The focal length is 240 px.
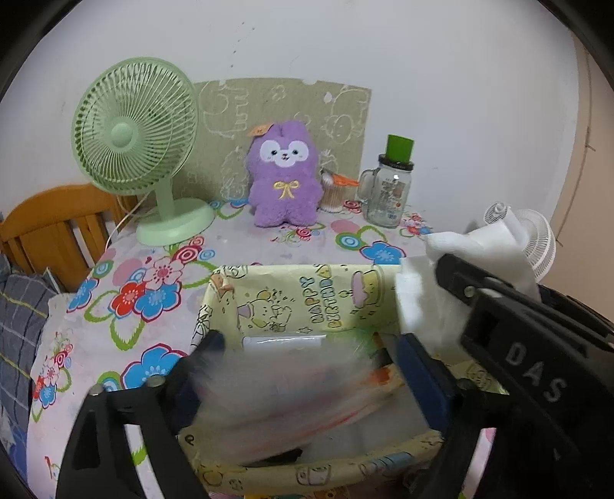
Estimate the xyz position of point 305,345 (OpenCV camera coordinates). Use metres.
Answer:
(-0.004, 0.076, 0.223)

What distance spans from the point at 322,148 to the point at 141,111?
382 mm

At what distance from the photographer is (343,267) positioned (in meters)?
0.19

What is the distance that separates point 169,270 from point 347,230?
32.0 centimetres

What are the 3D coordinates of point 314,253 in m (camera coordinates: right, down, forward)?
(0.008, -0.023, 0.374)

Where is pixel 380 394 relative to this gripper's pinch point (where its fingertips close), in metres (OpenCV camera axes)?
(0.060, 0.071, 0.042)

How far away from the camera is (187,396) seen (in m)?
0.07

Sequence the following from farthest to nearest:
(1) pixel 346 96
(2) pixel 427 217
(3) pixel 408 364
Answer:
(2) pixel 427 217 > (1) pixel 346 96 > (3) pixel 408 364

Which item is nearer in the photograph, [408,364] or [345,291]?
[408,364]

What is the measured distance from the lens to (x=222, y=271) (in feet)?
0.58

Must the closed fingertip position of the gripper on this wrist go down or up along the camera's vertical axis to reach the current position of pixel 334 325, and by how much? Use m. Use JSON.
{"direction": "down", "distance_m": 0.021}

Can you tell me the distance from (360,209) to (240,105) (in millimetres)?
353

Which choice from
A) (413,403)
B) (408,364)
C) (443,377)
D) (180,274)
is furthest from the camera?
(180,274)

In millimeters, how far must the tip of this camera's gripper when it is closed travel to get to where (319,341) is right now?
103

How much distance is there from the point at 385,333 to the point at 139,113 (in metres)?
0.39

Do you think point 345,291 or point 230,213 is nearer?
point 345,291

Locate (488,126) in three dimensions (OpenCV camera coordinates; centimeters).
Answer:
(53.4, -42.2, 45.2)

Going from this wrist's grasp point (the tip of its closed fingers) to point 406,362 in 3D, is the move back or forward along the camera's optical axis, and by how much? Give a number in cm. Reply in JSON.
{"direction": "back", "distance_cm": 4.0}

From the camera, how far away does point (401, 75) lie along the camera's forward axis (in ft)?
1.23

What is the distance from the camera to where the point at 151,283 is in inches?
11.40

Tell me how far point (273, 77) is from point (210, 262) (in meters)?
0.39

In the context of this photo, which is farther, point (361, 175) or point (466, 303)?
point (361, 175)

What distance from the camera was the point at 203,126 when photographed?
1.318 feet

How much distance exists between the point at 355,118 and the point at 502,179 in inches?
22.99

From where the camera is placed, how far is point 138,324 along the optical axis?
232 mm

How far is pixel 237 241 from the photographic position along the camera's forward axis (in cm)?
38.5

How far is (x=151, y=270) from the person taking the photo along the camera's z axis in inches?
12.18
